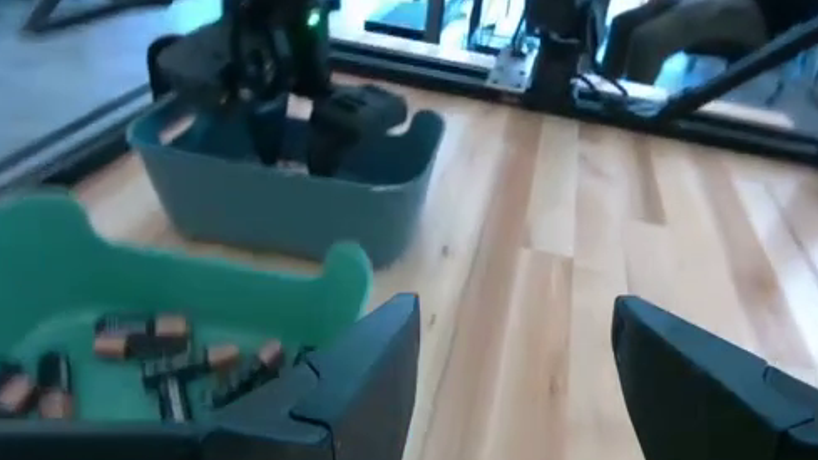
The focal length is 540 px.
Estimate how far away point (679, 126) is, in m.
0.695
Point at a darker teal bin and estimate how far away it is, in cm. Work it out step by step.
Position in the image: (241, 204)
Edges: (153, 182), (425, 189)
Size in the image = √((425 - 153)² + (189 - 182)²) = 272 px
True size ≈ 17.9 cm
Distance = focal length · true size / size in the image = 540 · 17.9 / 272 = 35.5 cm
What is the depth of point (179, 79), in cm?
32.9
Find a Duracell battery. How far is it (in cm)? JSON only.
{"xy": [56, 368], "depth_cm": 29.5}
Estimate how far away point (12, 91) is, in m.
2.326
